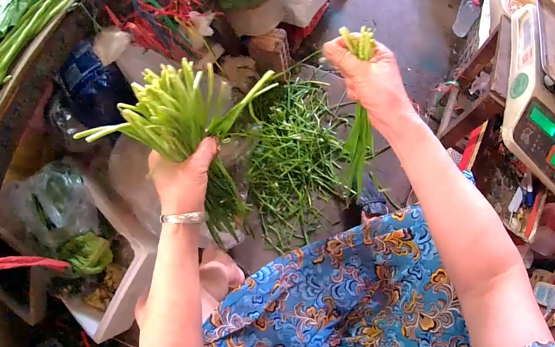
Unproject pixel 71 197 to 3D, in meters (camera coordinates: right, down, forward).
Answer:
(-0.537, 0.045, 0.586)

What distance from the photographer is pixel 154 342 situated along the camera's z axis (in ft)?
0.824

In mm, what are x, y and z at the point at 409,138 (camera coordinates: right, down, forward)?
(136, -39, 267)

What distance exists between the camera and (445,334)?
278mm

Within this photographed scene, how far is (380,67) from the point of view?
10.74 inches

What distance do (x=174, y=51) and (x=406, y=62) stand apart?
85.3 cm

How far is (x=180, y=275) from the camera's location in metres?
0.283

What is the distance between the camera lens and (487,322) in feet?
0.621

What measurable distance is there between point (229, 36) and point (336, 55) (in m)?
0.506

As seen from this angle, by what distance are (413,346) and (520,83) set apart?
416 millimetres

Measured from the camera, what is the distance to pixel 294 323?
0.435 meters

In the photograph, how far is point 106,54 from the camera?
355 mm

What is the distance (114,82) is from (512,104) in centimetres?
87.9

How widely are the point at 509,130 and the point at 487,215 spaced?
0.162 meters

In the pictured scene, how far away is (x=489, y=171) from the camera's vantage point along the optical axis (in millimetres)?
514

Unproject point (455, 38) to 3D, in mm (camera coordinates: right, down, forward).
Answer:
(760, -612, 938)

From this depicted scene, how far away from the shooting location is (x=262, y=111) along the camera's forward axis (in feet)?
2.620
